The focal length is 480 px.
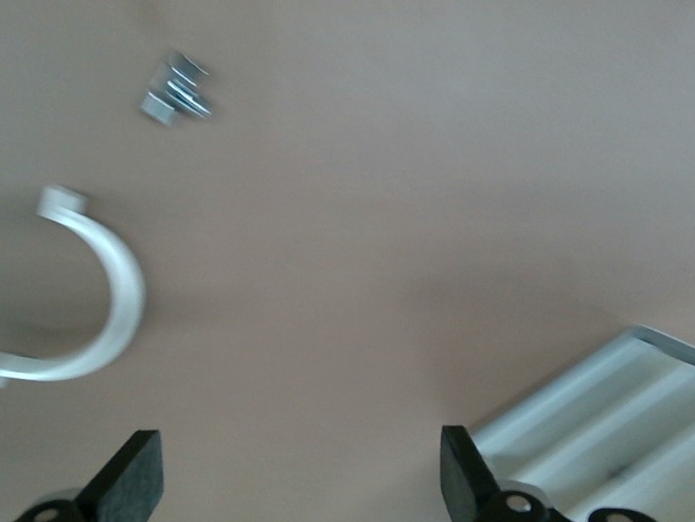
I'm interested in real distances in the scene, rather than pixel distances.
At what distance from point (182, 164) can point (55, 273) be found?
0.154 metres

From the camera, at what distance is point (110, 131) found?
404 millimetres

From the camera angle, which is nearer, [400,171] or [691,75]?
[400,171]

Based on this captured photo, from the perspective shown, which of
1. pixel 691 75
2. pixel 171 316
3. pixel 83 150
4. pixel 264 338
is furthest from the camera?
pixel 691 75

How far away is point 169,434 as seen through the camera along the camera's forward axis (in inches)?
19.51

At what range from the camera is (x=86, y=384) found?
46.0 cm

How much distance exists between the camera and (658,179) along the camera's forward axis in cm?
55.3

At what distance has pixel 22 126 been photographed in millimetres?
387

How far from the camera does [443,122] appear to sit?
474mm

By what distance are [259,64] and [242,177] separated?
0.102 m

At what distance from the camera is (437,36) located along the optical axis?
449 millimetres

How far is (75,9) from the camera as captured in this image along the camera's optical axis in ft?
1.226

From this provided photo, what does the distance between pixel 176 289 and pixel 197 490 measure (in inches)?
9.42

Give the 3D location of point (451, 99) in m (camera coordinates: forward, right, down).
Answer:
(0.470, 0.102, -0.160)

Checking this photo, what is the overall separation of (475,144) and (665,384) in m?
0.343

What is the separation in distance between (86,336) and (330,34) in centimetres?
36.6

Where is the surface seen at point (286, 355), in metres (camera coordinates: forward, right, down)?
(0.503, -0.065, 0.100)

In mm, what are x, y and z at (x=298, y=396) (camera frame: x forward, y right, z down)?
(520, -54, 149)

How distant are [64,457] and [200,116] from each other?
37.2 centimetres

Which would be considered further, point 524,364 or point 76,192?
point 524,364

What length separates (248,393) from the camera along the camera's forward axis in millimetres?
505

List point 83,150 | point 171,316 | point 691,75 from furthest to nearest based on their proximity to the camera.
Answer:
point 691,75
point 171,316
point 83,150

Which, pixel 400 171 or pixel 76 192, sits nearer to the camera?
pixel 76 192
